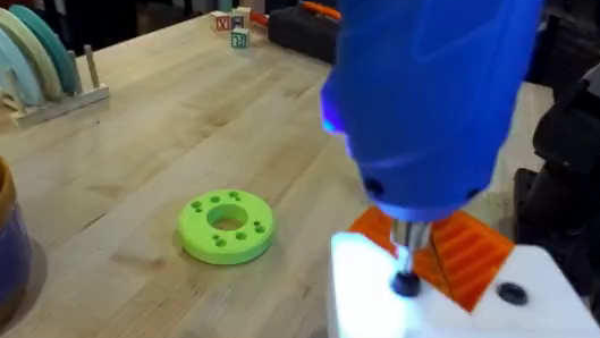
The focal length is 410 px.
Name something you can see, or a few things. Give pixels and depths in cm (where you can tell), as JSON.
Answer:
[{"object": "white holder", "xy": [453, 313]}, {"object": "lime-green disc", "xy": [227, 224], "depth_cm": 40.5}, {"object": "plate rack", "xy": [59, 107], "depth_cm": 54.2}]

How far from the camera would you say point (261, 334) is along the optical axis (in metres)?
0.313

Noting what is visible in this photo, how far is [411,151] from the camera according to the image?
0.407 feet

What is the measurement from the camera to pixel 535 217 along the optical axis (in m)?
0.436

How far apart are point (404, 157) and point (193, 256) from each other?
287 mm

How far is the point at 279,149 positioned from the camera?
0.536 meters

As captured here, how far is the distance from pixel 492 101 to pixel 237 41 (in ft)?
2.489

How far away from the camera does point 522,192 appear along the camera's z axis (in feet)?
1.587

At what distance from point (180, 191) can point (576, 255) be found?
16.12 inches

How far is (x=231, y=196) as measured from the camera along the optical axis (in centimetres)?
41.6

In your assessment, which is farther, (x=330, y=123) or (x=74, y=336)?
(x=74, y=336)

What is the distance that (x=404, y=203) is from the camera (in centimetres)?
13.5

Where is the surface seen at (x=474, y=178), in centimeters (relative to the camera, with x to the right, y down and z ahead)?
(5.6, 0.3, 13.0)

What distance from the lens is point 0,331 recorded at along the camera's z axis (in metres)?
0.296

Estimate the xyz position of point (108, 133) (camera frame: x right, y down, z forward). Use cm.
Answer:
(-23.7, -4.4, 52.3)

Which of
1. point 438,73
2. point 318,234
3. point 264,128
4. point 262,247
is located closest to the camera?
point 438,73

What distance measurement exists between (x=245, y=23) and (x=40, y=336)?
76.9cm

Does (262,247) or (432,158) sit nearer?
(432,158)
